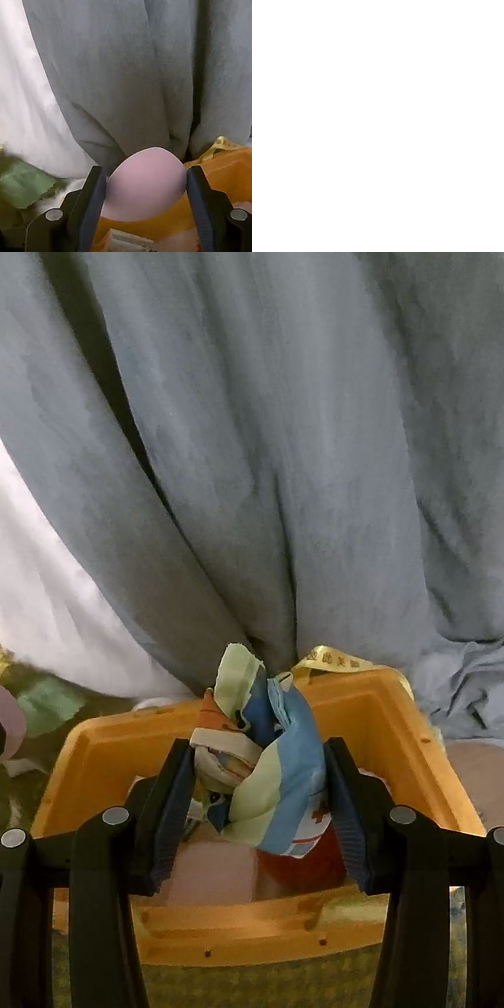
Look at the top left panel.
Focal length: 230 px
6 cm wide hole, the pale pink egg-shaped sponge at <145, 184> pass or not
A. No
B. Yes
B
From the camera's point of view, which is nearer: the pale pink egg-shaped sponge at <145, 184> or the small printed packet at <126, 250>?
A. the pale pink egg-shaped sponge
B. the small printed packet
A
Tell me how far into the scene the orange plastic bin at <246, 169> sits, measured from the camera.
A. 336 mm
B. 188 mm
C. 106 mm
A
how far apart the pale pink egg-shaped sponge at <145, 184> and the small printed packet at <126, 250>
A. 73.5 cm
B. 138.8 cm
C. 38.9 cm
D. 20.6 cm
D
